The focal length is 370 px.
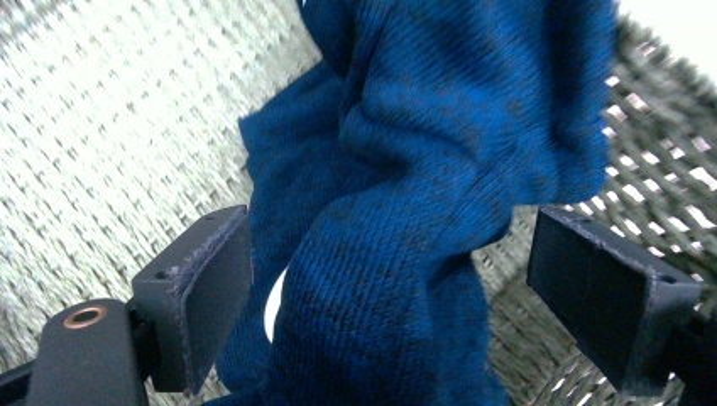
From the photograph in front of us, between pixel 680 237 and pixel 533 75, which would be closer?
pixel 533 75

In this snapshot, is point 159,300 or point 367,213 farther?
point 367,213

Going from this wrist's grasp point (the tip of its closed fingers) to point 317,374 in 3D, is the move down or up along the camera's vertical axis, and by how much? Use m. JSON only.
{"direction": "down", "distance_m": 0.036}

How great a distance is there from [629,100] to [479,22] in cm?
5.7

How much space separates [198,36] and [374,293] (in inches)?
8.04

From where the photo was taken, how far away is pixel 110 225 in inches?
7.76

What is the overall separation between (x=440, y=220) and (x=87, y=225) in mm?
198

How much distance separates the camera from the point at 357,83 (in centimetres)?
11.4

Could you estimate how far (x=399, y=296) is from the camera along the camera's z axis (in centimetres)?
8.7

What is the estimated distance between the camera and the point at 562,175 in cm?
11.0

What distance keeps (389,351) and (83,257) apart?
0.188m

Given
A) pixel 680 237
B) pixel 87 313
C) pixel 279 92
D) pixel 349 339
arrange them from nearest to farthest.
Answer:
pixel 87 313 → pixel 349 339 → pixel 680 237 → pixel 279 92

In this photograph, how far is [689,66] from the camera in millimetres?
88

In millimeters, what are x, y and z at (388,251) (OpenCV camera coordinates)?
(8, 12, 88)

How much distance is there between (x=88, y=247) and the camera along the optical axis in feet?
0.639

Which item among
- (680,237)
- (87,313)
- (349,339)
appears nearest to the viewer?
(87,313)

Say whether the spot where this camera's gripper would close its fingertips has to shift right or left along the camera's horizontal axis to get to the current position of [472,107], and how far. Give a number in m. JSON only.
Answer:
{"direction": "right", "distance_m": 0.020}

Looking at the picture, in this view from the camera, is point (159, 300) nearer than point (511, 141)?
Yes

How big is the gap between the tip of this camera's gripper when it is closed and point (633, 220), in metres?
0.108

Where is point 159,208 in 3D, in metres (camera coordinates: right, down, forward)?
(-0.107, 0.004, 0.199)

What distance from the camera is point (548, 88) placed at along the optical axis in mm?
104

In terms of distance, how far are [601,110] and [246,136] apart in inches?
6.33

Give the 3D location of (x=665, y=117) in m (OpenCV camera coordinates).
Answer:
(0.089, -0.024, 0.104)

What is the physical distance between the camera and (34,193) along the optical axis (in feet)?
0.661

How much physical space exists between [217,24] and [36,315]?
7.38 inches

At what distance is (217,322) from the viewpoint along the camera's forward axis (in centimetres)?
7.7

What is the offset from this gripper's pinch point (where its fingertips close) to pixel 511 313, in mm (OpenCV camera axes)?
(67, 49, 70)
